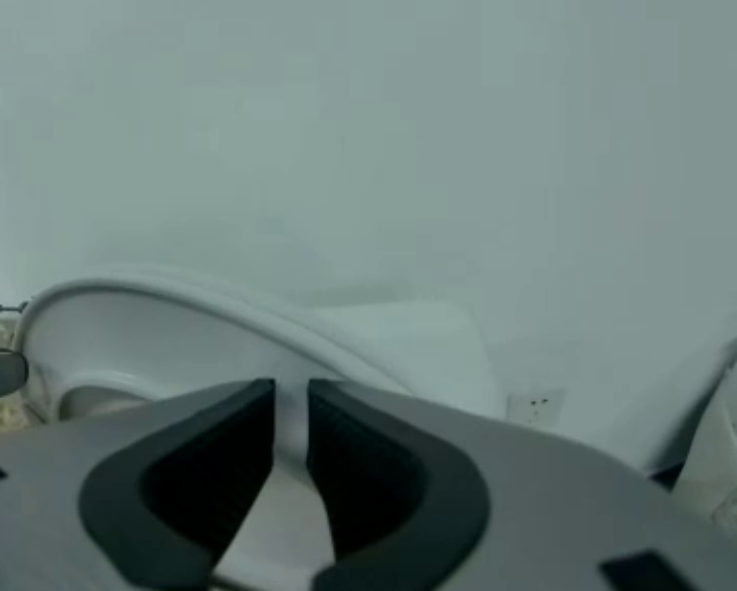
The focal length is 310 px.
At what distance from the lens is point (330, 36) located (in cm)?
21.6

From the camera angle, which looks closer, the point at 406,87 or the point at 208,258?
the point at 406,87

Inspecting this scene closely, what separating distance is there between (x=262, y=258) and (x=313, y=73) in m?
0.206

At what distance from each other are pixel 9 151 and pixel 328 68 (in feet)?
1.811

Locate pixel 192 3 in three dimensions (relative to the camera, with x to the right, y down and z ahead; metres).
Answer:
(-0.162, -0.287, 0.187)

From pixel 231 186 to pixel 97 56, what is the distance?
24.6 centimetres

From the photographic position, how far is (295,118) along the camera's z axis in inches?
10.08

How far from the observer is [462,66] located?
0.232 m

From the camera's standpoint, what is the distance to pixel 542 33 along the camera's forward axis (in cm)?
21.3

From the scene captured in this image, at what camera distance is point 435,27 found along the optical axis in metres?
0.214

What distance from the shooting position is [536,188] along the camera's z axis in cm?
29.0

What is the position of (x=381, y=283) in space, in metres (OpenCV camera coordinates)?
(0.015, -0.013, 0.348)

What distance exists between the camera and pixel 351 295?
357 millimetres

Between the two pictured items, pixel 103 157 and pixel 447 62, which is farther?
pixel 103 157

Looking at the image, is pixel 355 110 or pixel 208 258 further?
pixel 208 258

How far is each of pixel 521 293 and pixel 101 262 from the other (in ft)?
1.861

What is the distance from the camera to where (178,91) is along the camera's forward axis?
0.236 m
